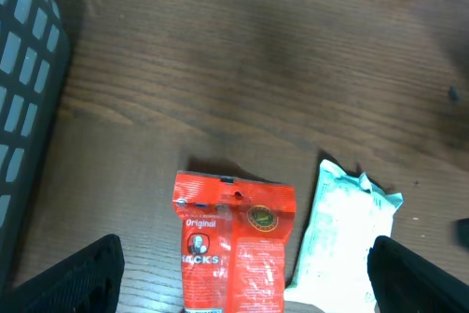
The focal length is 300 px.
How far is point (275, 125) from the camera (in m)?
0.304
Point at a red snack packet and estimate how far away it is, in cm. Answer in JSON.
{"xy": [236, 211], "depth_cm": 26.2}
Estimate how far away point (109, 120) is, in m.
0.291
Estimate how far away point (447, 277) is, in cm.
6.7
